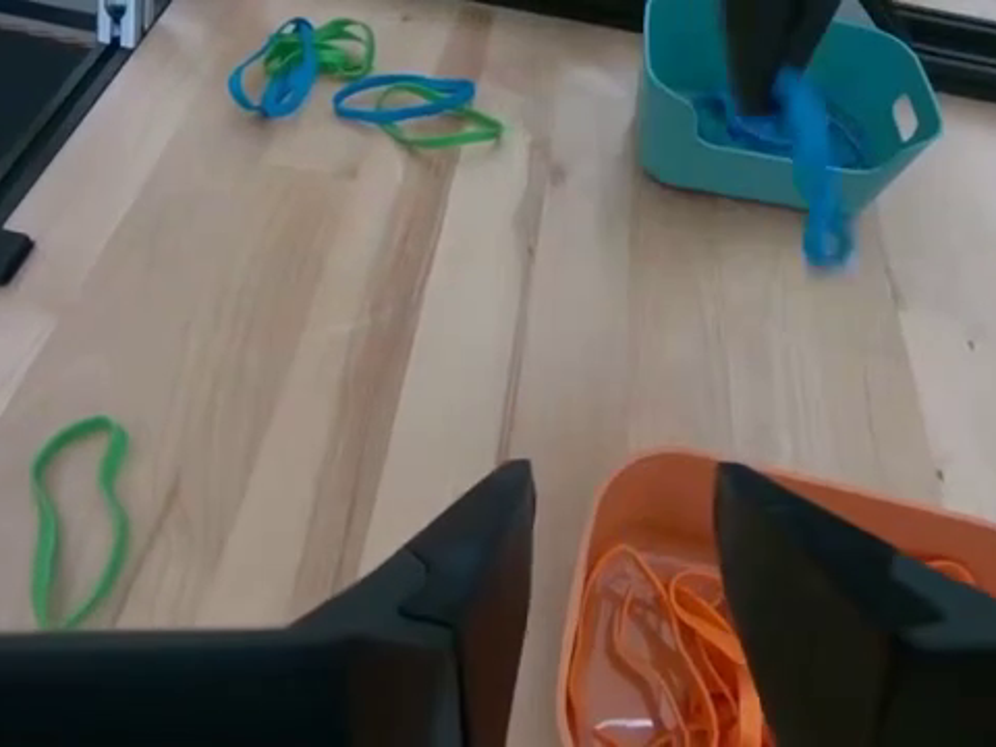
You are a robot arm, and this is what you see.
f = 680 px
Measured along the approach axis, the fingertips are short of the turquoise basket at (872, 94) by 32.3 cm.
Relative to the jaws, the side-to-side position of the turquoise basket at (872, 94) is 16.7 cm right.
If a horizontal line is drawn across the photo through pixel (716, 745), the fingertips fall above it.
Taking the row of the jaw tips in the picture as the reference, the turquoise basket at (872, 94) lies above it.
